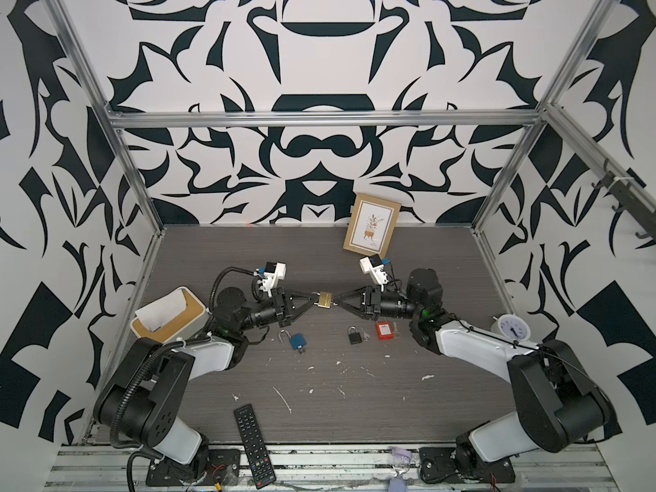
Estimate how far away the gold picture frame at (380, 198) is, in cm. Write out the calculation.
True size ≈ 14.8 cm
Edges: (357, 192), (402, 204)
Size in the image = √((402 − 357)² + (204 − 192)²) = 47 px
Focal length ≈ 340 px
Distance = focal length × true size / size in the image = 340 × 14.8 / 47 = 107.1 cm
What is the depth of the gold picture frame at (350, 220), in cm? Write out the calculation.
True size ≈ 19.4 cm
Edges: (342, 248), (357, 192)
Size in the image = √((357 − 342)² + (248 − 192)²) = 58 px
Distance = focal length × true size / size in the image = 340 × 19.4 / 58 = 113.7 cm
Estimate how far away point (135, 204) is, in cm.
115.2
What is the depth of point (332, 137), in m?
1.017
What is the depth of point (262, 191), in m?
1.162
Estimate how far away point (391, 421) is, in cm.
82.5
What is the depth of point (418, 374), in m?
0.895
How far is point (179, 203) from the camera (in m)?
1.212
